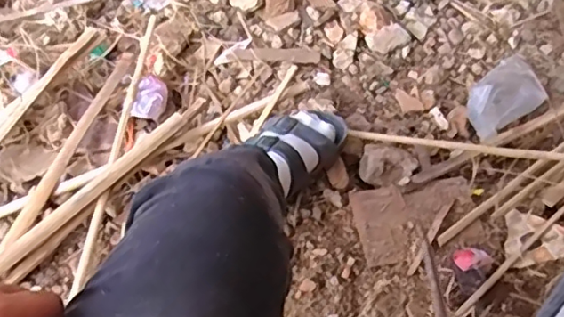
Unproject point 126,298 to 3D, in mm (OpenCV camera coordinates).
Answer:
(-105, 95, 392)

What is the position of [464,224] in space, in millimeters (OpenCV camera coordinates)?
(280, 102, 885)

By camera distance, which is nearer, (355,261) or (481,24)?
(355,261)

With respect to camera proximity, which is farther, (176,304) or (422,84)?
(422,84)

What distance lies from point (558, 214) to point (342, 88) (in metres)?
0.420

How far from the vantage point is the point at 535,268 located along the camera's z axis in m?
0.862

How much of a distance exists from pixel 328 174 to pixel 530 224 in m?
0.322

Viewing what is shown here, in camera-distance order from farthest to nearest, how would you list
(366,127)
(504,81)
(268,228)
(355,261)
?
1. (504,81)
2. (366,127)
3. (355,261)
4. (268,228)

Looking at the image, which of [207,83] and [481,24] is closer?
[207,83]

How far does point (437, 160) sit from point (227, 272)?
0.632 metres

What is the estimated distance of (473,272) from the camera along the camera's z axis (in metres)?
0.846

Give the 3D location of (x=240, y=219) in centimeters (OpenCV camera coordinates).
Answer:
(-3.0, 4.5, 42.5)

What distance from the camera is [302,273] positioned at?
32.72 inches

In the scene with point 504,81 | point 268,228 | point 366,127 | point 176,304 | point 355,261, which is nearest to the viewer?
point 176,304

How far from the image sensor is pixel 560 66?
3.706 ft

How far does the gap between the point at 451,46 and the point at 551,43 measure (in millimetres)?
207

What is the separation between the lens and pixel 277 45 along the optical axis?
108.3 centimetres

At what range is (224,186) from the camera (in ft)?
1.456

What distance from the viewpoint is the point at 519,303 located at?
2.739ft

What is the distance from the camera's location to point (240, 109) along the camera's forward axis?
3.190ft

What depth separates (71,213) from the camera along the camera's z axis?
0.820 m

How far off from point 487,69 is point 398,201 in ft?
1.275

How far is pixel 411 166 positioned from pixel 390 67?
9.47 inches
